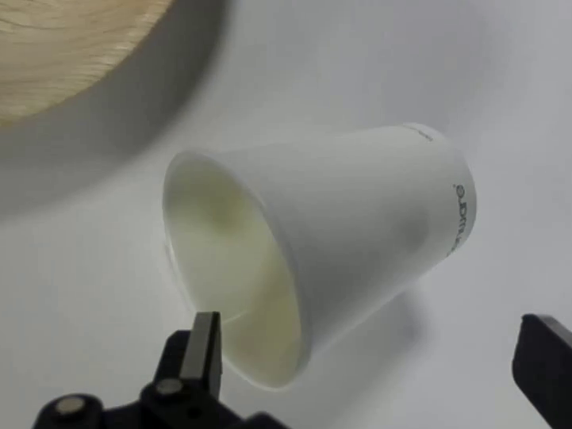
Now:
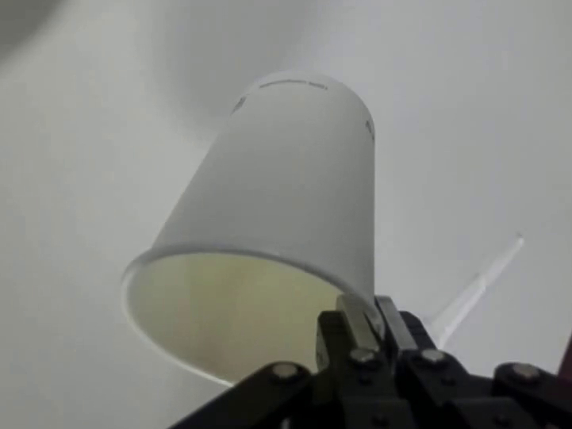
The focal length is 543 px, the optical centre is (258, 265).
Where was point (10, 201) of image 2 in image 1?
[100, 346]
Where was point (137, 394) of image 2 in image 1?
out of view
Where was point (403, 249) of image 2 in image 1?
hidden
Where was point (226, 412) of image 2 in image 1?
on the gripper
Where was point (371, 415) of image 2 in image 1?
on the gripper
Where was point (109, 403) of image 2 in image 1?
out of view
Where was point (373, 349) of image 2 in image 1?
on the gripper
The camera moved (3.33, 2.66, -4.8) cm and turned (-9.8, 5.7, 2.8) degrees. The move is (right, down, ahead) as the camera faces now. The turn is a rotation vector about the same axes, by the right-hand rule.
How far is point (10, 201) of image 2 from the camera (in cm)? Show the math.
Match in image 1: (100, 346)
Lens distortion: small
Corrected for the turn = (100, 346) rotated by (9.8, -5.7, -2.8) degrees = (44, 263)
Disparity in y = 263 - 201 = 62 px
Pixels from centre = 263 - 265 = -2 px
Depth = (focal length · move down - pixels from centre · move ahead) / disparity = (543 · 2.66 - (-2) · (-4.8)) / 62 = (1444.38 - 9.6) / 62 = 1434.78 / 62 = 23.1 cm
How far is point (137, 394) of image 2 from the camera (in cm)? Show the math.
Match in image 1: out of view, so can't triangulate
Estimated depth ≈ 26.4 cm
